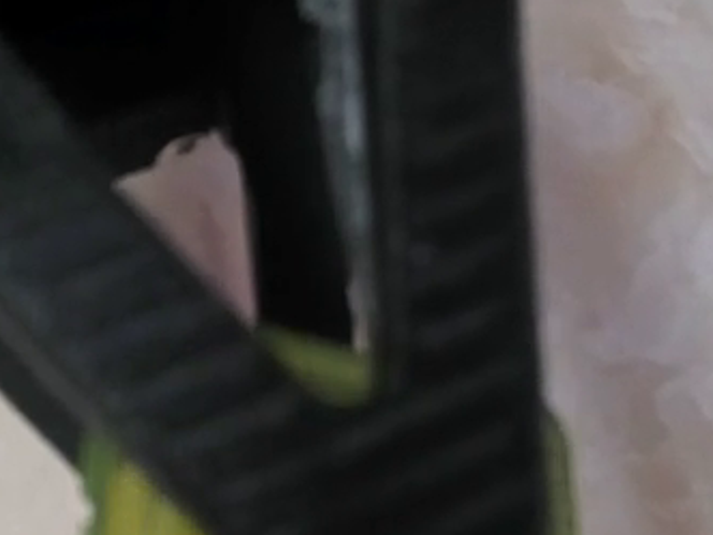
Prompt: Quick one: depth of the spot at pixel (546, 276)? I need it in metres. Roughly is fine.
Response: Somewhere near 0.24 metres.

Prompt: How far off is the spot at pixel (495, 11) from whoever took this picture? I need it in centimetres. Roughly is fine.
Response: The depth is 7 centimetres.

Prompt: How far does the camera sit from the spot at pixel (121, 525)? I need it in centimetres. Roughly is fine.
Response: Close to 9 centimetres.

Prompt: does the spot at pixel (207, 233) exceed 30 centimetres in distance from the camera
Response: No

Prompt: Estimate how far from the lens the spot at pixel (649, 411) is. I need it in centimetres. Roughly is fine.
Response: Depth: 23 centimetres.

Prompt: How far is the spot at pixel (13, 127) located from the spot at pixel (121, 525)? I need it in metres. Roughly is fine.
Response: That's roughly 0.04 metres.

